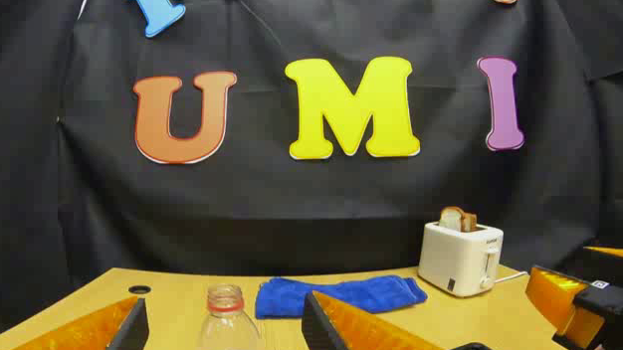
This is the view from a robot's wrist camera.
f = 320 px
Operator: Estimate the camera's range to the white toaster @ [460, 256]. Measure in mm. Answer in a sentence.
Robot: The distance from the camera to the white toaster @ [460, 256] is 604 millimeters.
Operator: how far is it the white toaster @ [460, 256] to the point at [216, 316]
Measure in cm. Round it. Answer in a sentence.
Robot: The straight-line distance between the white toaster @ [460, 256] and the point at [216, 316] is 56 centimeters.
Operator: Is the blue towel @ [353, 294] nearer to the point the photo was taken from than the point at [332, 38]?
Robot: yes
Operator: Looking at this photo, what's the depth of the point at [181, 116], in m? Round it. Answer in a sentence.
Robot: The camera sees the point at [181, 116] at a depth of 0.75 meters.
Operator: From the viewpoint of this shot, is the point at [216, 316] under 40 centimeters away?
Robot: yes
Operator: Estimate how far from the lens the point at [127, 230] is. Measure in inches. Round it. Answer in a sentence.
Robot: The point at [127, 230] appears at a camera distance of 28 inches.
